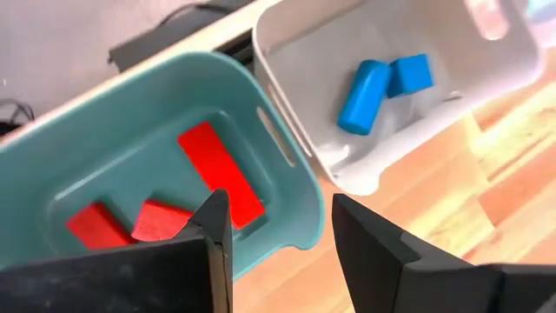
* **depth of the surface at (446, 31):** 26.5 centimeters
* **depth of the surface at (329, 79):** 26.0 centimeters
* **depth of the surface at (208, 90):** 22.2 centimeters
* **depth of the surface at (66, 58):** 98.4 centimeters
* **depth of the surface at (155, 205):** 21.8 centimeters
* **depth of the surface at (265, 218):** 24.5 centimeters
